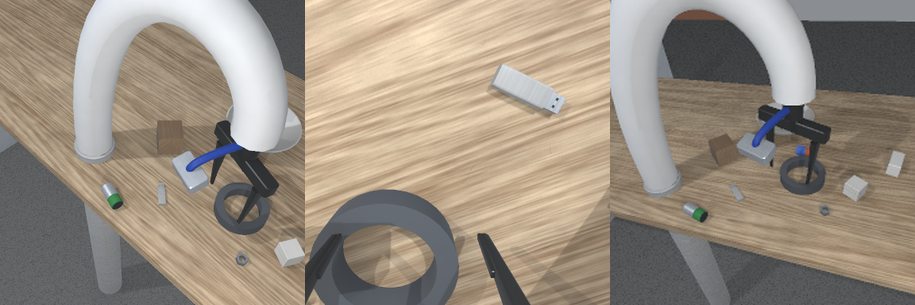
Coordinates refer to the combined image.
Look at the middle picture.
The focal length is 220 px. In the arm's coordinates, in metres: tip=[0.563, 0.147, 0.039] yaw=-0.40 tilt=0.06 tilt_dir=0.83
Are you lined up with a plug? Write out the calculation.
Plug: pixel (527, 89)
Spot straight below the gripper: (411, 215)
Gap right in the picture ≈ 0.079 m
Gap up in the picture ≈ 0.098 m
Picture right, in the arm's axes = (cos(yaw), sin(yaw)) = (cos(-0.40), sin(-0.40)) = (0.921, -0.389)
Picture up, in the arm's axes = (-sin(yaw), cos(yaw)) = (0.389, 0.921)
Move = gap right * picture right + gap up * picture up = 0.079 * (0.921, -0.389) + 0.098 * (0.389, 0.921) = (0.111, 0.060) m
Target = tip + move = (0.563, 0.147) + (0.111, 0.060) = (0.674, 0.207) m
Length of the move = sqrt(0.111^2 + 0.060^2) = 0.126 m
Lined up (within 0.02 m)? 0.126 >= 0.02, so no
